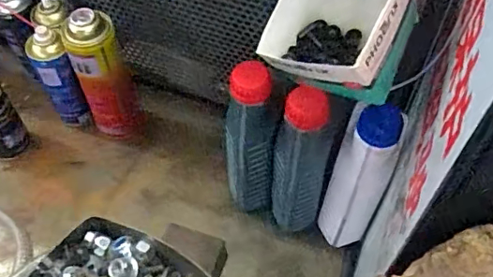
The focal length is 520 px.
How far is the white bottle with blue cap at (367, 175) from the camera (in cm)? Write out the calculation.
Opposite edges: (385, 103), (337, 247)
Actual size ≈ 18.3 cm
Size in the image = √((385 − 337)² + (247 − 103)²) = 152 px
Depth = focal length × actual size / size in the image = 520 × 18.3 / 152 = 62.6 cm
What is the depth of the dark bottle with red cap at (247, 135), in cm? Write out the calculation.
Opposite edges: (249, 60), (249, 211)
Actual size ≈ 18.9 cm
Size in the image = 211 − 60 = 151 px
Depth = focal length × actual size / size in the image = 520 × 18.9 / 151 = 65.1 cm
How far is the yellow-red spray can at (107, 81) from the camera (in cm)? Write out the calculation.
Opposite edges: (78, 8), (126, 138)
Actual size ≈ 20.5 cm
Size in the image = √((126 − 78)² + (138 − 8)²) = 139 px
Depth = focal length × actual size / size in the image = 520 × 20.5 / 139 = 76.7 cm
